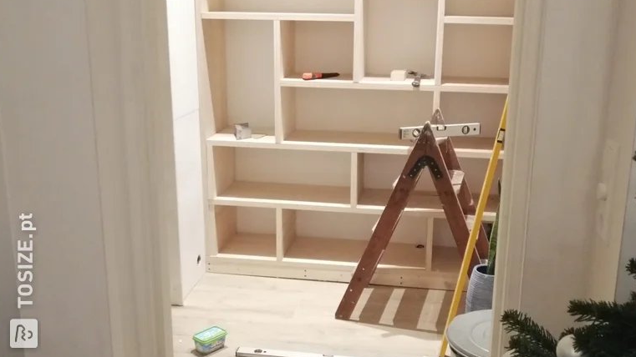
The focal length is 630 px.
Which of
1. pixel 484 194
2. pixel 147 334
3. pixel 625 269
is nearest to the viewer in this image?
pixel 625 269

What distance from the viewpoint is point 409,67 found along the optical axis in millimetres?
3372

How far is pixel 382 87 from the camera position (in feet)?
10.2

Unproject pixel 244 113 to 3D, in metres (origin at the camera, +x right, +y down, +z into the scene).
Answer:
(-0.42, -0.37, 3.60)

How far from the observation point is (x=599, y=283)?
4.10ft

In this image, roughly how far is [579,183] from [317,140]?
2110 mm

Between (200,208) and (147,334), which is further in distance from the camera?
(200,208)

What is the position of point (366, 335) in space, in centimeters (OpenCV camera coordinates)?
(22, 71, 286)

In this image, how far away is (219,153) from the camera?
3427 millimetres

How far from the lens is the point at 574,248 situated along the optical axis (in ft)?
4.33

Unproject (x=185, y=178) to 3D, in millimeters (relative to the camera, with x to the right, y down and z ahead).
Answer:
(-648, -2, 3121)

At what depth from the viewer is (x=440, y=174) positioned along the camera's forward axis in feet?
9.08

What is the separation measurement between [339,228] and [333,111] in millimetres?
684

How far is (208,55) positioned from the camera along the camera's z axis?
3.28m

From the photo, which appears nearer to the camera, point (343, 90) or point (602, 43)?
point (602, 43)

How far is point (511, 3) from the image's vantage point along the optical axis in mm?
3180

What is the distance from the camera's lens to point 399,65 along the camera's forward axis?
3382 mm

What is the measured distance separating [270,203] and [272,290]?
0.45m

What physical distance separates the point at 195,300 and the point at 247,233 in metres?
0.70

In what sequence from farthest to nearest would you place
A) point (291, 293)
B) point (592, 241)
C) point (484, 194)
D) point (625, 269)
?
point (291, 293)
point (484, 194)
point (592, 241)
point (625, 269)

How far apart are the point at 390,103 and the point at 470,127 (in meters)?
0.84

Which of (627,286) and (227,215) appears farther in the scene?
(227,215)

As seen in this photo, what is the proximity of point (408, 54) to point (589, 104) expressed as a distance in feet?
7.11
